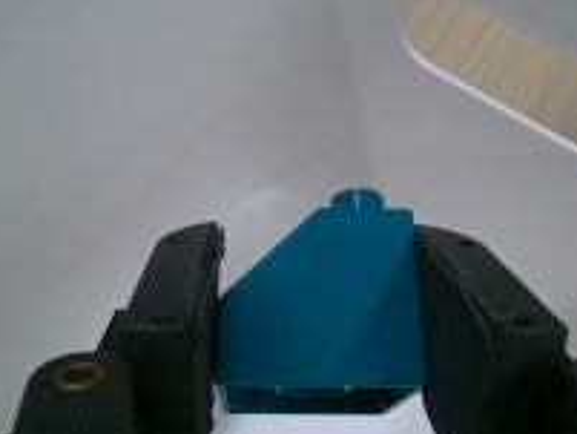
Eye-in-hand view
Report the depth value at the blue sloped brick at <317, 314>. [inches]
Around 3.3 in
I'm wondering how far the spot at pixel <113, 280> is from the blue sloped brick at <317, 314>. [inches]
Around 5.3 in
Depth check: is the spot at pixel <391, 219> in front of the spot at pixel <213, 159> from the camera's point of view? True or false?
True
